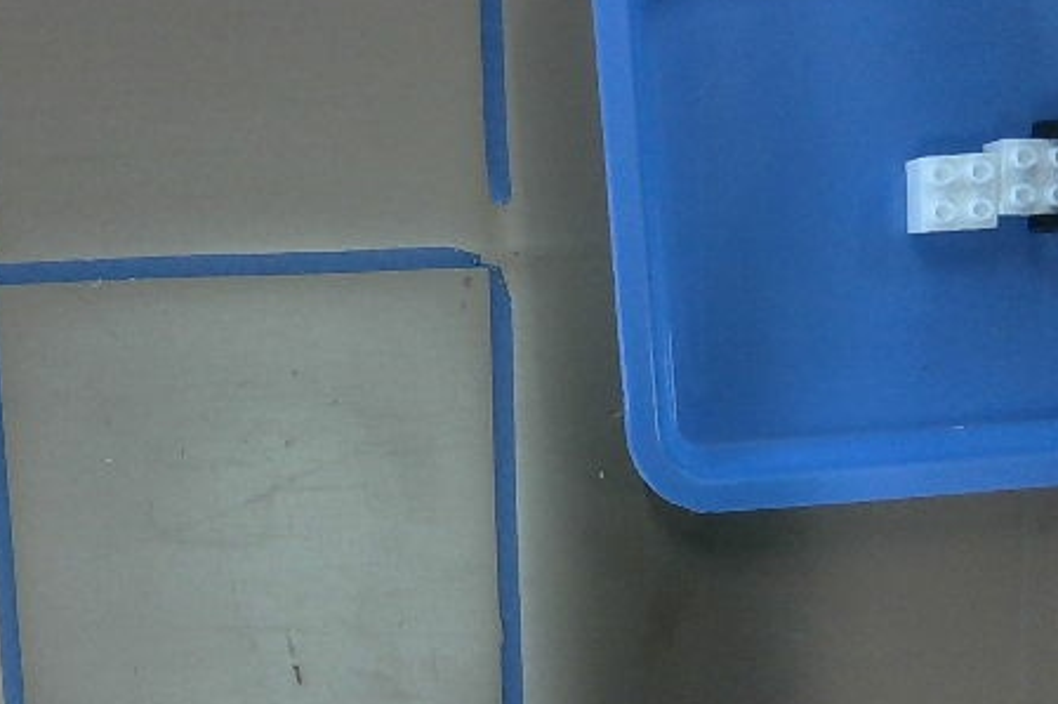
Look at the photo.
The width across the block seen at [950, 189] works out to 37 mm.
The photo places the block seen at [950, 189] at a depth of 464 mm.
